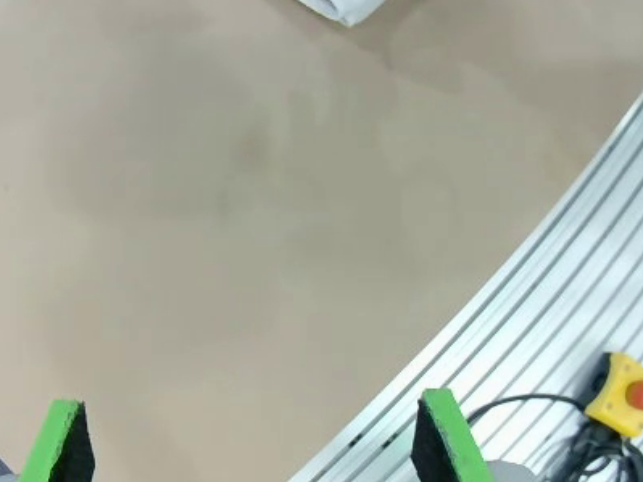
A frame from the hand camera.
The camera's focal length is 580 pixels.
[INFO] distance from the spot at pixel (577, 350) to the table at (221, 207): 45.6 cm
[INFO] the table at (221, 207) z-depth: 52.3 cm
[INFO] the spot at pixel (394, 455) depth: 66.2 cm
